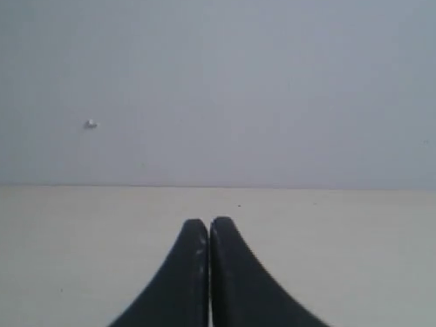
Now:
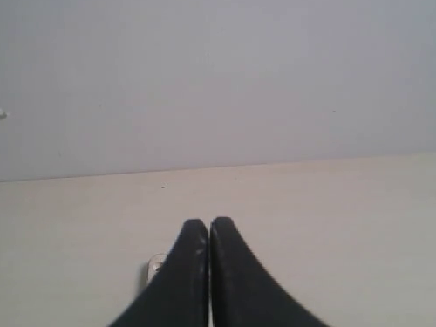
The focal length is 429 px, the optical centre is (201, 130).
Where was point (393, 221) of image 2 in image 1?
out of view
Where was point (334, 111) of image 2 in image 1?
[433, 132]
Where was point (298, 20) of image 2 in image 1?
[399, 36]
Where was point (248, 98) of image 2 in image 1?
[337, 114]
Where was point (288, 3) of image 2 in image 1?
[389, 18]
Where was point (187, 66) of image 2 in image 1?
[276, 79]
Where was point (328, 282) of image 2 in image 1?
[423, 322]
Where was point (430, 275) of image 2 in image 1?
out of view
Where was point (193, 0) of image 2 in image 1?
[287, 14]
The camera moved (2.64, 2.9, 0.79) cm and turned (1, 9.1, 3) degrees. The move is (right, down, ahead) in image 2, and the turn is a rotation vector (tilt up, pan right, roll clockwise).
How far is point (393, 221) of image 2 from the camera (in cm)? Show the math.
Match in image 1: out of view, so can't triangulate
Estimated depth ≈ 50.9 cm
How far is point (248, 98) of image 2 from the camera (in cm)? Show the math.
Match in image 1: (337, 114)
Lens distortion: small
Without the rotation = (337, 114) rotated by (-1, -9.1, -3) degrees = (264, 117)
Parallax in y = 117 - 98 = 19 px
Pixels from centre = 117 - 130 = -13 px
Depth = (focal length * move down - pixels from centre * move ahead) / parallax = (429 * 2.9 - (-13) * 0.79) / 19 = (1244.1 - (-10.27)) / 19 = 1254.37 / 19 = 66.0 cm
